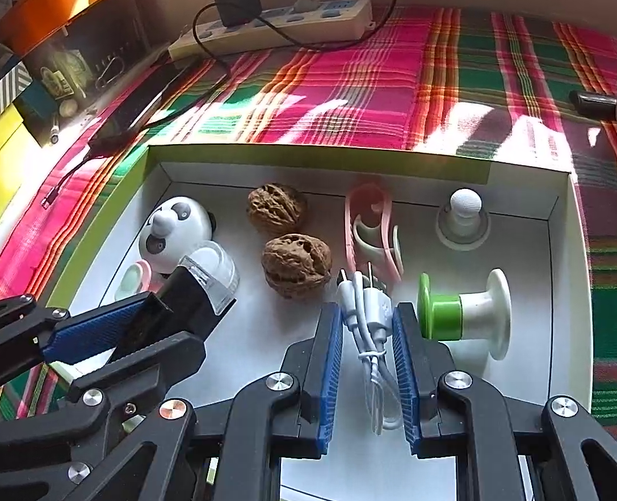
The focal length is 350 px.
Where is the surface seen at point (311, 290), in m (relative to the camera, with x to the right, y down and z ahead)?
(0.001, 0.016, 0.143)

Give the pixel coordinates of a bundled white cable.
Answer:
(366,317)

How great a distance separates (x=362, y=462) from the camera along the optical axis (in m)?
0.113

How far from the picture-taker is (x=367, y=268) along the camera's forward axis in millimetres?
145

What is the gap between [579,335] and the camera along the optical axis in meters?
0.089

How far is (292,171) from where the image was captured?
182 millimetres

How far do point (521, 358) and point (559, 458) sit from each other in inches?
3.01

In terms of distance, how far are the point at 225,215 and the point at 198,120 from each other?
127 millimetres

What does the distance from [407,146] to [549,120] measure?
0.105m

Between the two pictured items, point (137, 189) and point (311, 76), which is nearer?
point (137, 189)

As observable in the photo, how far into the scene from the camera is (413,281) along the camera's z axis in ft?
0.482

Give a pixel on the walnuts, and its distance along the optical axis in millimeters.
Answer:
(298, 264), 138 millimeters

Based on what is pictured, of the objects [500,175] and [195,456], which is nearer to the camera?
[195,456]

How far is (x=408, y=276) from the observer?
149 mm

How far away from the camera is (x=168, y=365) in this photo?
0.374 feet

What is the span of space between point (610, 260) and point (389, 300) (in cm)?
11.6

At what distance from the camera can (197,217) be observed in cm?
18.1

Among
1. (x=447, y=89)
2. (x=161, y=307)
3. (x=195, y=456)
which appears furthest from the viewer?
(x=447, y=89)

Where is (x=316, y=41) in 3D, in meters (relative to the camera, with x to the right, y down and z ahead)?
(0.002, -0.210, 0.309)
